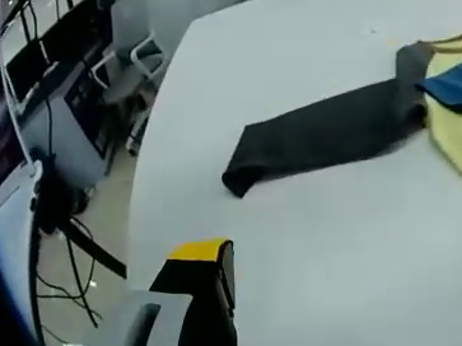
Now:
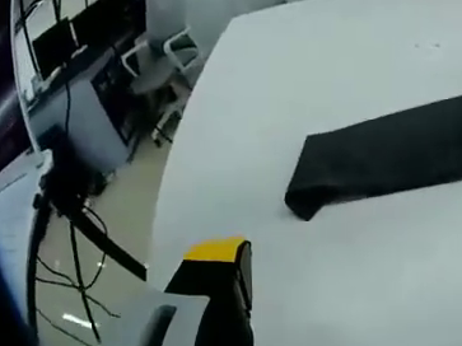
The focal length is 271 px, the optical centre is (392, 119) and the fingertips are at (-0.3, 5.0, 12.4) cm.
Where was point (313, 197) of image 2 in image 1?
[247, 176]
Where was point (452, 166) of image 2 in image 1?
[368, 144]
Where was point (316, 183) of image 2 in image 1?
[249, 165]
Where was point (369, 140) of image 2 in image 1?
[299, 125]
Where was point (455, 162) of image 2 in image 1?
[370, 140]
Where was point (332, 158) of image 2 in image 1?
[266, 143]
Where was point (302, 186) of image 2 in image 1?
[237, 168]
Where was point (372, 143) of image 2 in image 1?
[301, 127]
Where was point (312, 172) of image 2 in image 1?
[247, 156]
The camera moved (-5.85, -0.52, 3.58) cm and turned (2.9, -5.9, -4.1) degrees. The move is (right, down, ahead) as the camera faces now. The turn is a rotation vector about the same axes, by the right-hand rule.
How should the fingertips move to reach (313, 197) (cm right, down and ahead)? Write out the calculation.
Match in image 1: (247, 176)
Lens distortion: too large to triangulate
Estimated depth ≈ 22.5 cm
Right of the camera ≈ -7.0 cm
Down from the camera ≈ 6.9 cm
Offset = (right, down, depth) − fingertips = (-7.0, 6.9, 22.5) − (-0.3, 5.0, 12.4) = (-6.7, 1.9, 10.1) cm
If I closed now, would that point be between the fingertips? no
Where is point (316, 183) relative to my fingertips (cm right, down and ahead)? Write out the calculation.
Match in image 1: (249, 165)
Lens distortion: too large to triangulate
Estimated depth ≈ 22.8 cm
Right of the camera ≈ -6.8 cm
Down from the camera ≈ 5.7 cm
Offset = (right, down, depth) − fingertips = (-6.8, 5.7, 22.8) − (-0.3, 5.0, 12.4) = (-6.5, 0.7, 10.4) cm
If I closed now, would that point be between the fingertips? no
